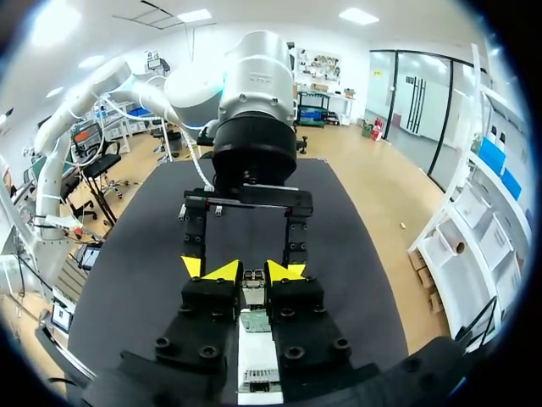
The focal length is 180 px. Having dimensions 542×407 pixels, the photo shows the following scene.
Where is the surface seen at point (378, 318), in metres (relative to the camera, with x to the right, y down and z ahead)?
(0.212, 0.217, 0.212)

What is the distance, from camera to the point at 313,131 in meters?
3.205

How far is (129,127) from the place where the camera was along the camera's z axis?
3498 mm

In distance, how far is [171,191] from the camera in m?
0.505

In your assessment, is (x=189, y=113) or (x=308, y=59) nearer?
(x=189, y=113)

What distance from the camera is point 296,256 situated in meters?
0.173

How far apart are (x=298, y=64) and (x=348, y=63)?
1272 millimetres

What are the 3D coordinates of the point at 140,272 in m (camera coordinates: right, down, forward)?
(-0.250, 0.157, 0.288)

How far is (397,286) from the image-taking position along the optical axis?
877 millimetres

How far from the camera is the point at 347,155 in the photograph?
7.911 feet

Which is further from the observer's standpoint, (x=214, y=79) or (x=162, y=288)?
(x=162, y=288)

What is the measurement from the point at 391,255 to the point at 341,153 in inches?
69.86

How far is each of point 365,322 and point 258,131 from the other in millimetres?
335

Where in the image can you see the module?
[255,292]

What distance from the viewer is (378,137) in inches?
121.45

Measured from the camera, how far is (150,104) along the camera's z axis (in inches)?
12.71

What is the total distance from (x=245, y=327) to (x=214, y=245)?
0.685 feet
